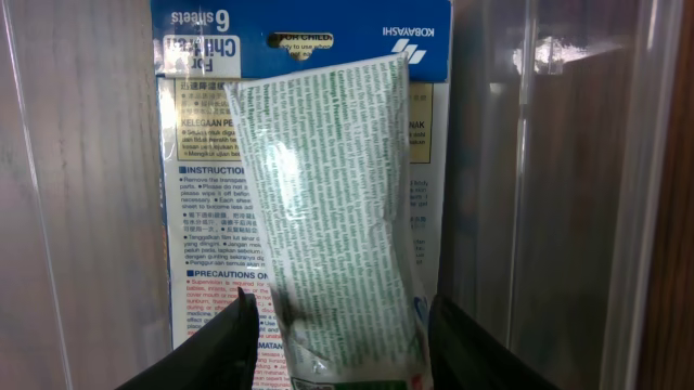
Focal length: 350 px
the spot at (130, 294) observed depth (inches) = 6.5
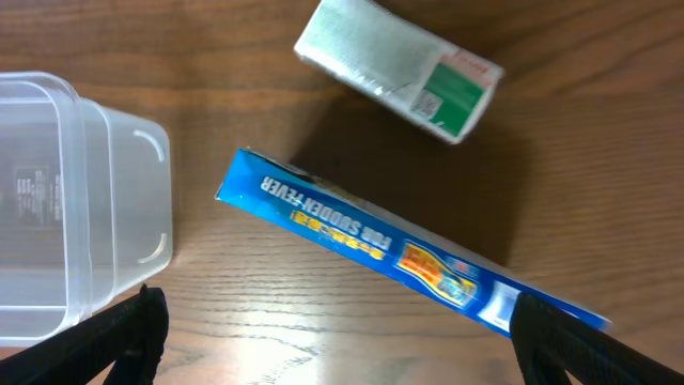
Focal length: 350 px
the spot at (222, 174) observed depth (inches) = 10.0
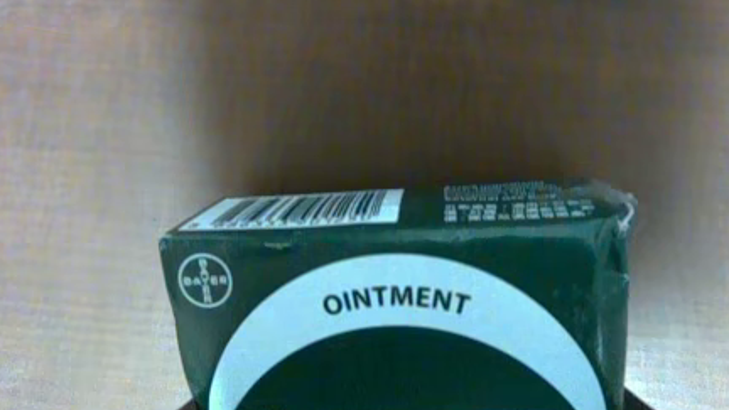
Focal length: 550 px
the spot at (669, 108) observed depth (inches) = 3.5
